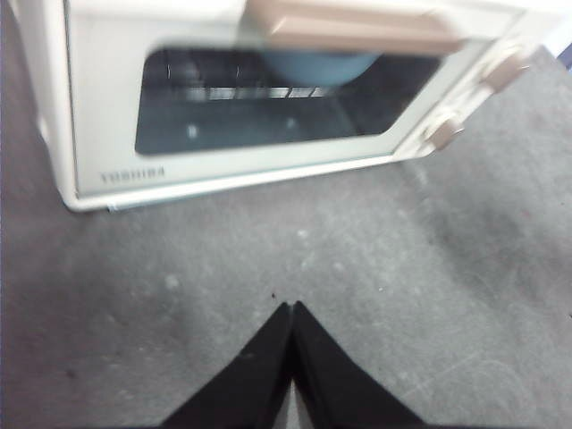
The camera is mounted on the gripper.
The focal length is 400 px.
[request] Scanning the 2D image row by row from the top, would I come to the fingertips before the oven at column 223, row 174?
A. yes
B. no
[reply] B
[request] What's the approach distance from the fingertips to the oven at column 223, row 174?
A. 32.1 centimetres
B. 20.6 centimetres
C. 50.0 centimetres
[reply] B
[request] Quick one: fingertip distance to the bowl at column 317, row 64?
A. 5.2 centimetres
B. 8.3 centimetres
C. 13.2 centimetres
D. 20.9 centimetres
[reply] D
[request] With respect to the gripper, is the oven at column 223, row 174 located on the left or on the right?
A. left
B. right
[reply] A
